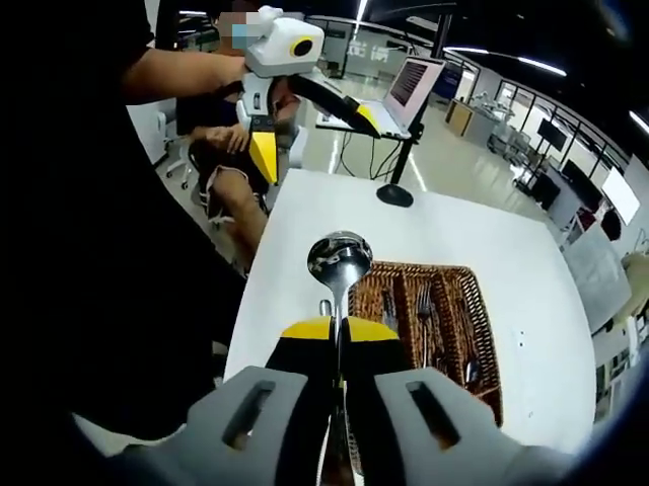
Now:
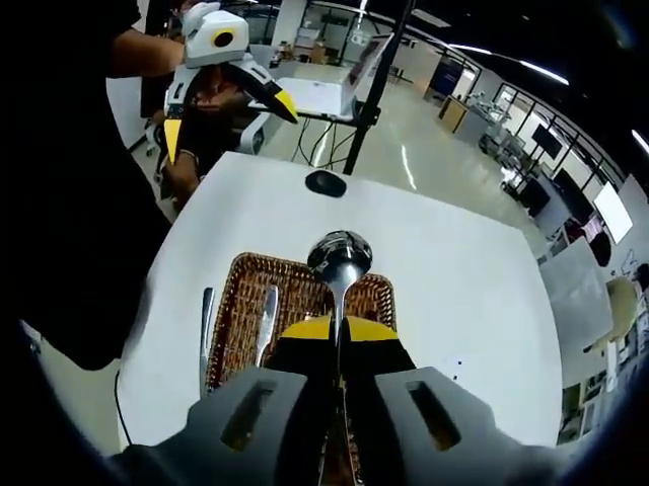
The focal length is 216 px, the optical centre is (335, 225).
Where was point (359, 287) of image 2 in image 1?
[447, 278]
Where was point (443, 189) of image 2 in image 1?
[461, 193]
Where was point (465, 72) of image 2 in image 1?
[465, 73]
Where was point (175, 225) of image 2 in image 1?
[262, 242]
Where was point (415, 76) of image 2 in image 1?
hidden
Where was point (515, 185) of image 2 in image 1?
[526, 181]
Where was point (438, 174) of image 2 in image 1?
[454, 178]
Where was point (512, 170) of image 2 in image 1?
[521, 166]
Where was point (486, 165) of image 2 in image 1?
[495, 164]
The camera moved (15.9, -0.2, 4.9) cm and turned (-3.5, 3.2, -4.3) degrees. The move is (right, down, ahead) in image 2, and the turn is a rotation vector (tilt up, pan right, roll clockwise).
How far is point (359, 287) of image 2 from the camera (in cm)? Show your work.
In image 1: (447, 278)
Lens distortion: too large to triangulate
Estimated depth ≈ 36.3 cm
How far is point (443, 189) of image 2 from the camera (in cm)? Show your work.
In image 1: (461, 193)
Lens distortion: too large to triangulate
Estimated depth ≈ 226.4 cm
